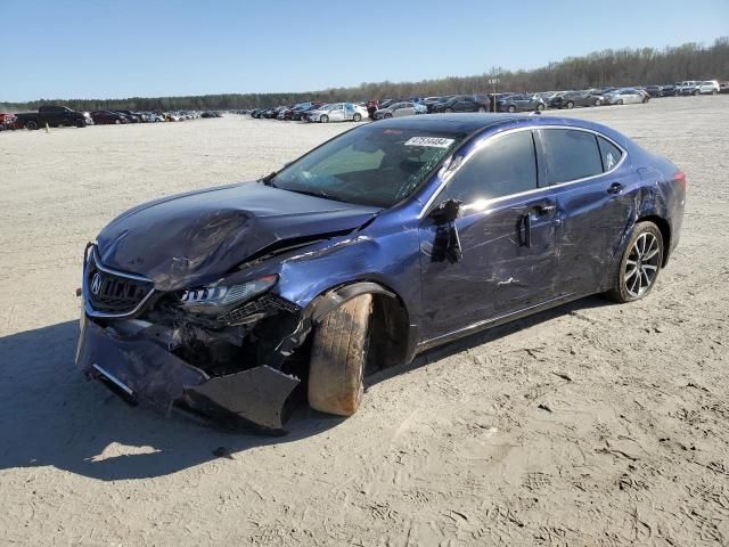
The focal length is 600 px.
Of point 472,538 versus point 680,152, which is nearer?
point 472,538

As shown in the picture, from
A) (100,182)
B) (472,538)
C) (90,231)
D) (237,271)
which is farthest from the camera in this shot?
(100,182)

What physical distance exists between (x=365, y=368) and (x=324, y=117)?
45.6 m

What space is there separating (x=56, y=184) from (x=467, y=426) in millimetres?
12893

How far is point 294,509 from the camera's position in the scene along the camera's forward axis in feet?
9.18

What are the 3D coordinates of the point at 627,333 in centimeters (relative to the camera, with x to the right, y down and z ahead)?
(205, 47, 470)

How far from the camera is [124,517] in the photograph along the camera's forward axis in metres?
2.73

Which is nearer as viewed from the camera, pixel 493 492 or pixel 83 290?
pixel 493 492

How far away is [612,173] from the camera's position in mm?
4973

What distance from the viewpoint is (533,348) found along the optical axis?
4480 mm

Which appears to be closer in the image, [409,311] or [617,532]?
[617,532]

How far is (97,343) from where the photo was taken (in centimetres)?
331

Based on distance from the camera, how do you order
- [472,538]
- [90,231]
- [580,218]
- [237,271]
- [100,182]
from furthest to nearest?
[100,182] → [90,231] → [580,218] → [237,271] → [472,538]

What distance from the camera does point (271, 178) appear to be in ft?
16.3

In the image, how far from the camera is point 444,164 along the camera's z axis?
398 cm

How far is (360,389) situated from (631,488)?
1477 mm

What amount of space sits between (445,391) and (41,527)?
2.31 m

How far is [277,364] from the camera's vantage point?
3.12 meters

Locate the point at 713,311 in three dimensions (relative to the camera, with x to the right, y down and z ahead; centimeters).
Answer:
(294, 32, 509)

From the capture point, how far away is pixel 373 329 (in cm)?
376

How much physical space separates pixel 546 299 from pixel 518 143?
1.18 metres

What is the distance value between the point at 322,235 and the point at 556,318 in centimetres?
253

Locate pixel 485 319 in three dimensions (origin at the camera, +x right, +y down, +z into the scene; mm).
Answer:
(837, 318, 4160)
